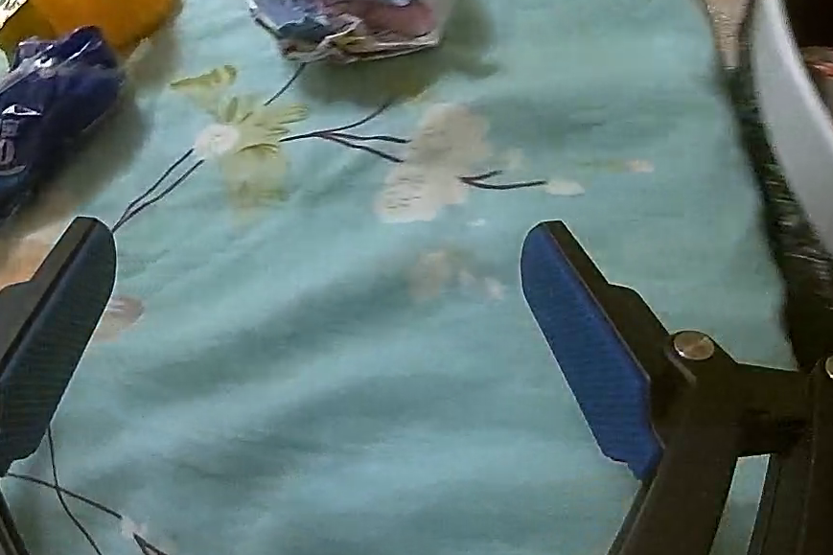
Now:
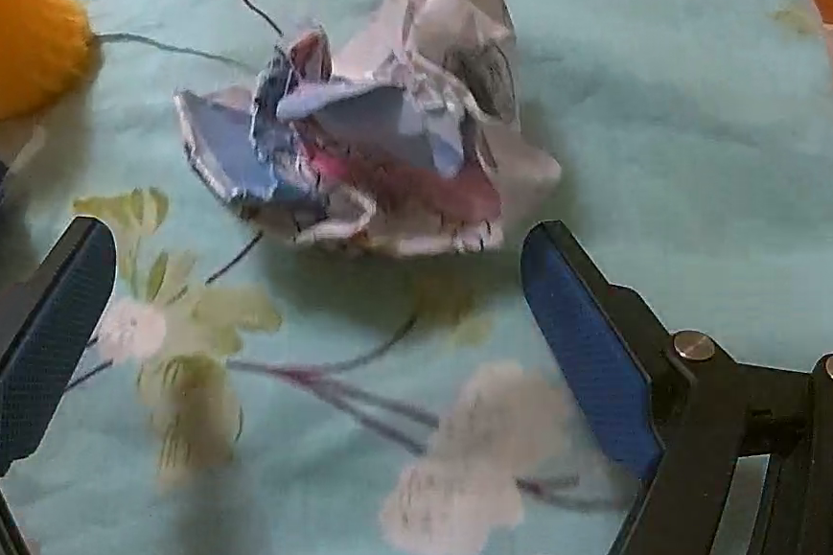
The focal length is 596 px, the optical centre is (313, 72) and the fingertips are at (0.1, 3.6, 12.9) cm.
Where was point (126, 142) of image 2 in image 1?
[204, 45]
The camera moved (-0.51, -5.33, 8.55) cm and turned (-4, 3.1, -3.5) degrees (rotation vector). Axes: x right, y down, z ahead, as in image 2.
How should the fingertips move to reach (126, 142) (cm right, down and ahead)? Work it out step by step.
In image 1: (204, 45)
Lens distortion: small
Without the rotation = (204, 45) rotated by (4, -3.1, 3.5) degrees = (173, -5)
Disparity in y = -5 − 142 = -147 px
Pixels from centre = -5 − 72 = -77 px
Depth = (focal length × move down − pixels from centre × move ahead) ÷ disparity = (596 × (-5.33) − (-77) × 8.55) ÷ (-147) = (-3176.68 − (-658.35)) ÷ (-147) = -2518.33 ÷ (-147) = 17.1 cm
Right of the camera ≈ -5.6 cm
Down from the camera ≈ 2.1 cm
Offset = (right, down, depth) − fingertips = (-5.6, 2.1, 17.1) − (0.1, 3.6, 12.9) = (-5.7, -1.5, 4.2) cm
Would closing now pinch that exact spot? no
